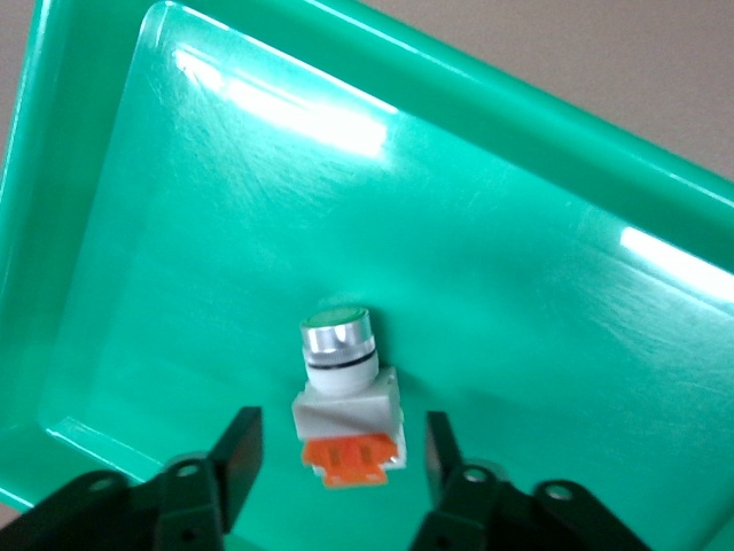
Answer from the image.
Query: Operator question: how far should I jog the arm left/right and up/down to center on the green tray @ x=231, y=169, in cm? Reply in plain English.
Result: 4.5 cm left and 10.5 cm up to line up with the green tray @ x=231, y=169.
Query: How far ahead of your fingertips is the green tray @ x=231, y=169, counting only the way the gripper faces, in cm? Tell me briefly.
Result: Roughly 2.2 cm.
